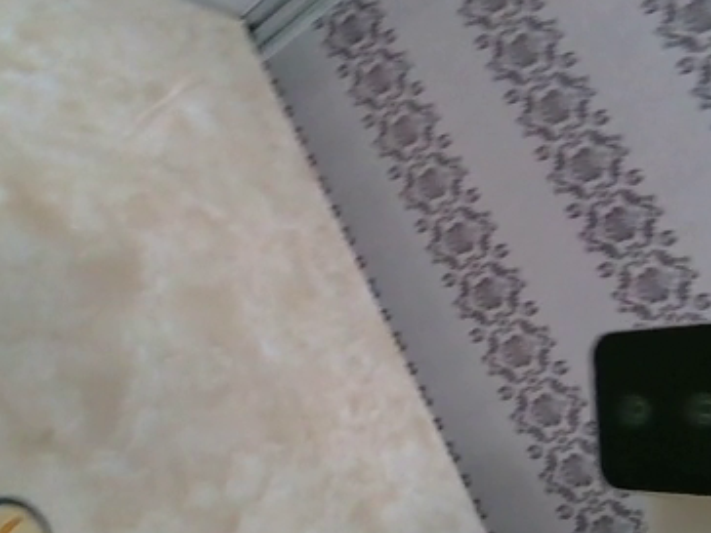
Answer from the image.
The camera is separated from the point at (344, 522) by 19.2 inches.
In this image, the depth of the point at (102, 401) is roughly 14.9 inches.
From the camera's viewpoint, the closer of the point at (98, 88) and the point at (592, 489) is the point at (98, 88).
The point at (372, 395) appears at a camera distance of 23.5 inches.
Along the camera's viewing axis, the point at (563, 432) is 27.0 inches out.
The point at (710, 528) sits 7.2 inches from the camera.
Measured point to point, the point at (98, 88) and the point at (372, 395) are 11.7 inches apart.
